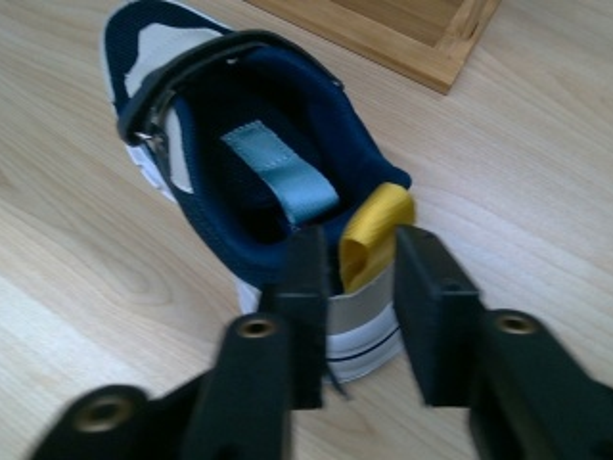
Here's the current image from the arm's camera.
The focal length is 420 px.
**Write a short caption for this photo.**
A gripper reaches for the yellow loop at the heel of a small navy and white shoe.

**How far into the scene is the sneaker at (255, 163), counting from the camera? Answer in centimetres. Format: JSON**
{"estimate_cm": 17.1}

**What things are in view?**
A navy, white and grey shoe with a yellow heel loop, two dark gripper fingers, part of a wooden box or tray, and a light wood-grain surface.

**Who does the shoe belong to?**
The photo can't tell me that.

